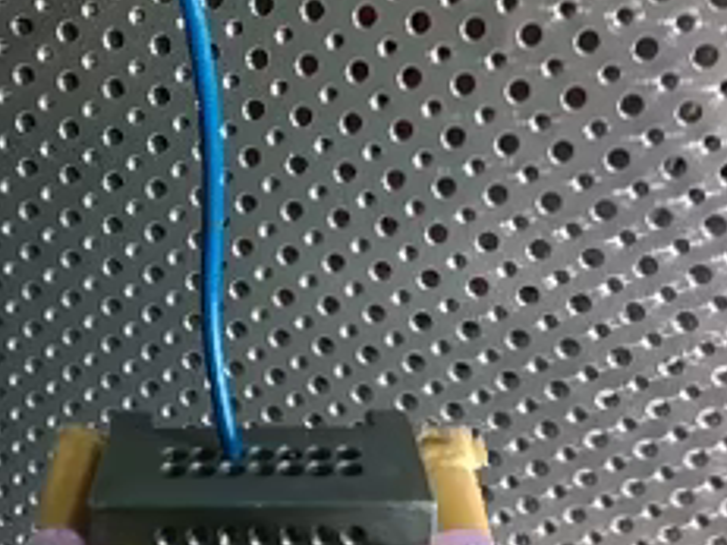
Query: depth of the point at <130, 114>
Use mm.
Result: 391 millimetres
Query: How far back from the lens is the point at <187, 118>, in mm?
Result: 388 millimetres
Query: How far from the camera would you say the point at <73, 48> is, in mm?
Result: 382 millimetres
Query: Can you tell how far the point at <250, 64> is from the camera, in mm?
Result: 377 millimetres
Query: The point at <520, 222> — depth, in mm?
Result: 385 millimetres
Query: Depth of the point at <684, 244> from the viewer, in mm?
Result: 383 millimetres
